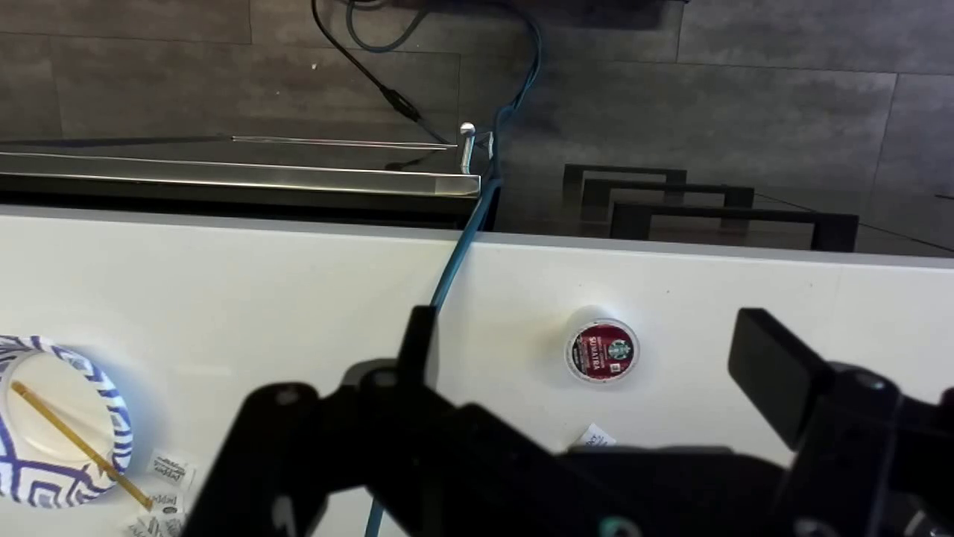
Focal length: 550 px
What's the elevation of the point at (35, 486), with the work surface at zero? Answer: 29 mm
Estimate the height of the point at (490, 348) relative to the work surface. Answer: 0 mm
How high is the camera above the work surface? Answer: 389 mm
